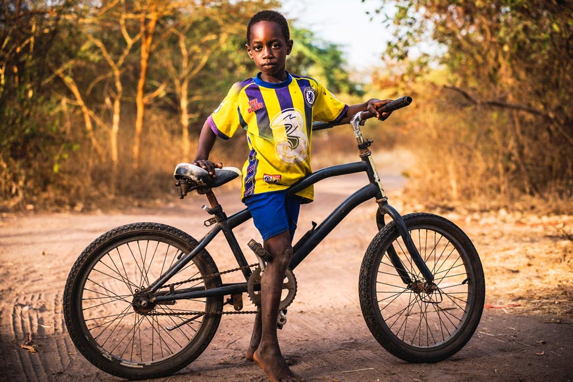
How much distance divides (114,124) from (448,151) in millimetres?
7053

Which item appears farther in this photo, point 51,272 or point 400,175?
point 400,175

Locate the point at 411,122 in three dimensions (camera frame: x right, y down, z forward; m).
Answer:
(2.19, -1.20, 9.80)

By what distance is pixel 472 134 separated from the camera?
380 inches

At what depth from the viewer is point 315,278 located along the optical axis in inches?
206

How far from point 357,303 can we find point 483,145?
19.5 ft

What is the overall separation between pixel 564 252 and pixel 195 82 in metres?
14.7

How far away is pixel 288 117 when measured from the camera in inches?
115

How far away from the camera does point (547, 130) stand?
864 cm

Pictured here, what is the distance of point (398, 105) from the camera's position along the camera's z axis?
298 centimetres

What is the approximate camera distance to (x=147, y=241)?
3195mm

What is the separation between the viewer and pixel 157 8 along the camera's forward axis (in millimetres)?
12094

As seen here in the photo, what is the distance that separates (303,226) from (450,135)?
331cm

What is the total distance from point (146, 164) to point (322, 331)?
9.20 meters

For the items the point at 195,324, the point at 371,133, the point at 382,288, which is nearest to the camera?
the point at 195,324

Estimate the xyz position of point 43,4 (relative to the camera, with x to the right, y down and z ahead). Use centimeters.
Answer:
(-398, -306, 912)

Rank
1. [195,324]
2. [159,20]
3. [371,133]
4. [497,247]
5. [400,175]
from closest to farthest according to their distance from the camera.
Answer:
1. [195,324]
2. [497,247]
3. [159,20]
4. [400,175]
5. [371,133]

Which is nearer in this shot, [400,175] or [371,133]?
[400,175]

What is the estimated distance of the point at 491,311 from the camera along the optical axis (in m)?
4.09

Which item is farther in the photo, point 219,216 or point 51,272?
point 51,272

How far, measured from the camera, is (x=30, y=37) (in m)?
8.98

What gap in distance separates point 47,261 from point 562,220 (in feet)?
20.9

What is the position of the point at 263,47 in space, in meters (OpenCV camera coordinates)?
(-0.12, -0.76, 2.93)
